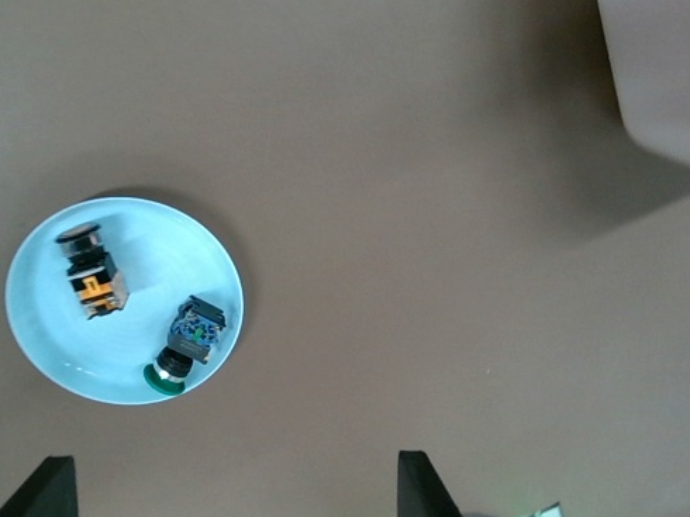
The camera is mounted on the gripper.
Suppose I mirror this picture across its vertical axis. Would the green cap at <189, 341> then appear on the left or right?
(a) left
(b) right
(b)

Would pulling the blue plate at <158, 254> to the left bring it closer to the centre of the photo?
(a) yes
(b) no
(b)

